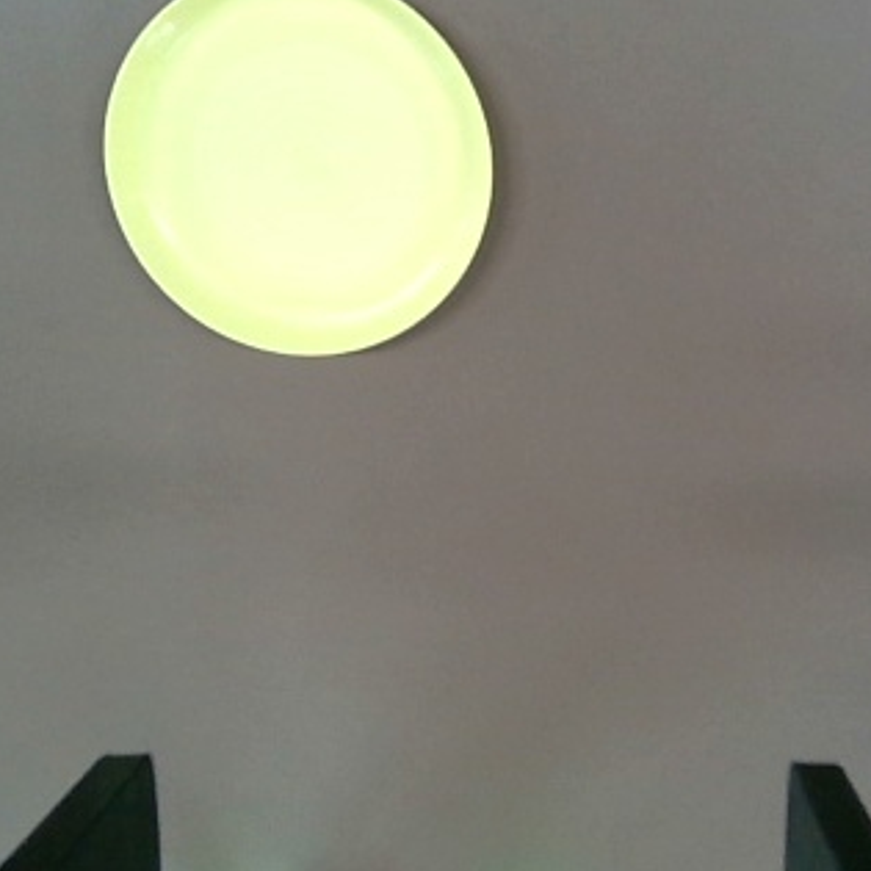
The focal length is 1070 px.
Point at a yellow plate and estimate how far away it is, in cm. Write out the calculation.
Pixel: (300, 145)
Edge pixels: (106, 158), (490, 158)
Size in pixels = 490 - 106 = 384 px
Physical size: about 18.6 cm
Depth = focal length * physical size / size in pixels = 1070 * 18.6 / 384 = 51.8 cm
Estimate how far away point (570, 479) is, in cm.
58.4
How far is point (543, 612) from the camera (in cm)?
61.1
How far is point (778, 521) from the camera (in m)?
0.59
